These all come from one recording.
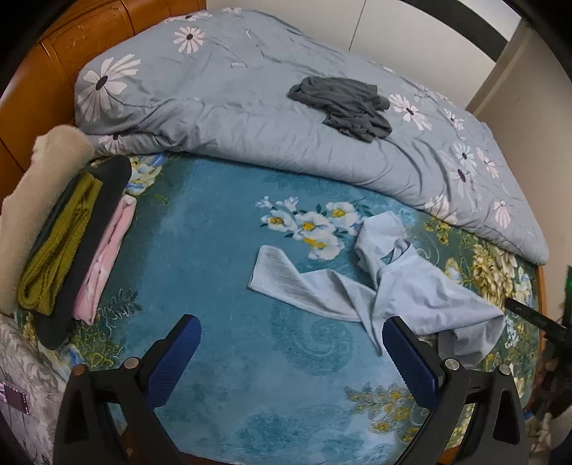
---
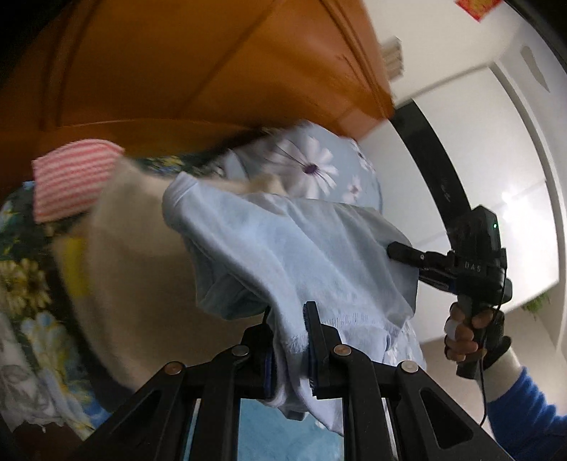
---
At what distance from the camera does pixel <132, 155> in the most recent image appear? around 37.7 centimeters
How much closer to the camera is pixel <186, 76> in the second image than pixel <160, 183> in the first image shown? 16.8 centimeters
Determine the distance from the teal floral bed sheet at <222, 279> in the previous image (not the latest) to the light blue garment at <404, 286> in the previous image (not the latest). around 35.0 centimeters
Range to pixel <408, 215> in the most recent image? around 145.9 centimeters
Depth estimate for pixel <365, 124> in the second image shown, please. around 100.3 centimeters
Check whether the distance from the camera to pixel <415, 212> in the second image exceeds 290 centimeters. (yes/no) no
